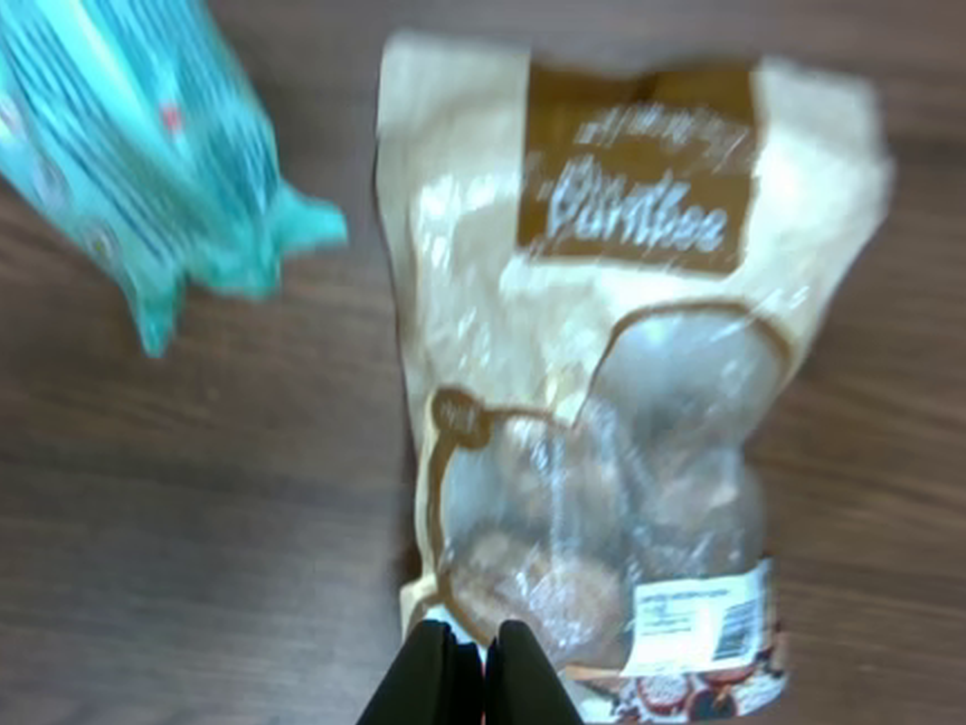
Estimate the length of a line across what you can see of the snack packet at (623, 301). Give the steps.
Physical size ≈ 20.8 cm
Edges: (595, 721), (639, 76)
Apparent size = √((639 − 595)² + (721 − 76)²) = 646 px
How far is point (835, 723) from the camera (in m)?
0.30
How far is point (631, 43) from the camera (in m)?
0.23
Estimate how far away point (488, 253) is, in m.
0.21
